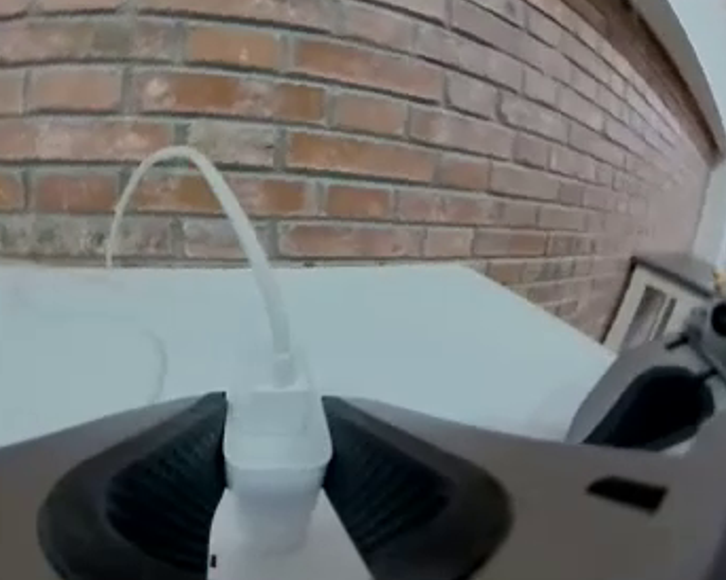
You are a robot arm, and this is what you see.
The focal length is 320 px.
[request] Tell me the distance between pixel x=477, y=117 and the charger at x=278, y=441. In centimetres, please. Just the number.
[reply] 54.6
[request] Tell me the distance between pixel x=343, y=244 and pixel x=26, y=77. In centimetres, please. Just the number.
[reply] 46.1
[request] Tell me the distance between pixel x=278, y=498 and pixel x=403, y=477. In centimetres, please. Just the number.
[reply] 4.7
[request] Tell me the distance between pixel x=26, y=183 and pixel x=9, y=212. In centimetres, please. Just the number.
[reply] 4.6
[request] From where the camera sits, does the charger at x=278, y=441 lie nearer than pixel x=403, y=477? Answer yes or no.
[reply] no
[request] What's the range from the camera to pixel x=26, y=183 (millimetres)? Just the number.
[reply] 220
